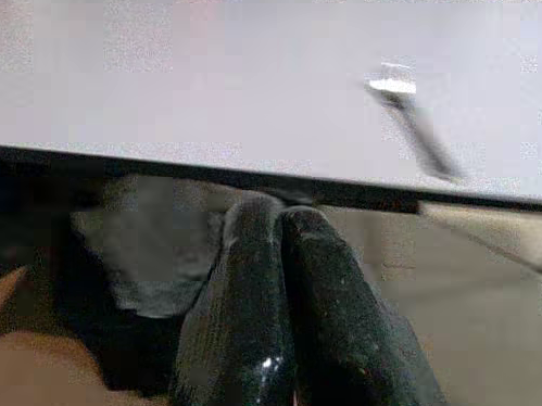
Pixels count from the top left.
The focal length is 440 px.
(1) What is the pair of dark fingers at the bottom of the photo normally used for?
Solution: Grasping and holding objects.
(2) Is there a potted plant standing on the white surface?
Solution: No, there is not.
(3) Compared with the utensil at (415, 118), is pixel (531, 401) farther from the camera?
Solution: yes
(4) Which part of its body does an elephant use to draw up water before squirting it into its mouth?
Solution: An elephant uses its trunk to draw up water.
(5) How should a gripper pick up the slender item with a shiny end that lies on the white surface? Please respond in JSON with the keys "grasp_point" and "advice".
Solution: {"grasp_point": "middle of the slender grey part", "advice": "Close the fingers gently across its narrow width and lift it straight up without pressing hard on the surface."}
